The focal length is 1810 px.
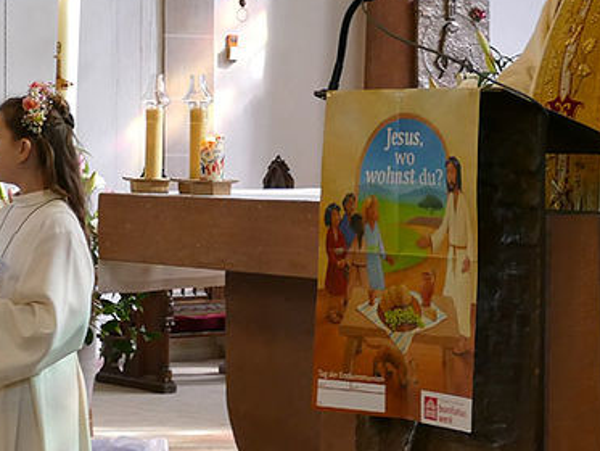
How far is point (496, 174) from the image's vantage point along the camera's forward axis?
2.98 meters

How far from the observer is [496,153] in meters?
2.98

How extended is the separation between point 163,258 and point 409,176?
3181 mm

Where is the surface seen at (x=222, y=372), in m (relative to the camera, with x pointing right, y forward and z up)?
(-0.44, 10.34, -0.84)

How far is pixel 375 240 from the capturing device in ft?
10.3

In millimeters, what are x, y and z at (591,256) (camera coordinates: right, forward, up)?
(460, 2858, -50)

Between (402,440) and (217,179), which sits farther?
(217,179)

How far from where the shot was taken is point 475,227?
2940mm

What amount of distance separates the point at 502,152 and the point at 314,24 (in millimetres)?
8105

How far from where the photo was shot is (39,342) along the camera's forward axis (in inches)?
171

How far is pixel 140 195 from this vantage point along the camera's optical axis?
630 centimetres

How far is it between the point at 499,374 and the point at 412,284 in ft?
0.74

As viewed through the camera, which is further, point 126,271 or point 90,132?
point 90,132

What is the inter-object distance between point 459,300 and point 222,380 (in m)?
7.04

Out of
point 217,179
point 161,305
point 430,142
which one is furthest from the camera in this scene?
point 161,305

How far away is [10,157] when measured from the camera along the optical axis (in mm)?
4529

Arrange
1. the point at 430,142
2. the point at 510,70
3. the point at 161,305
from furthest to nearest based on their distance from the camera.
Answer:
the point at 161,305, the point at 510,70, the point at 430,142

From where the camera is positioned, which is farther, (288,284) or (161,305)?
(161,305)

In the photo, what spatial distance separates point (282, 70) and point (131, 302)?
3.42 metres

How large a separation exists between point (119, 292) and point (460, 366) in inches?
173

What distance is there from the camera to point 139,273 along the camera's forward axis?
23.3 ft

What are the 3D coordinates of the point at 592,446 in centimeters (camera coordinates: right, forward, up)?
(46, 285, -35)

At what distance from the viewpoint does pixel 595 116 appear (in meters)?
3.58
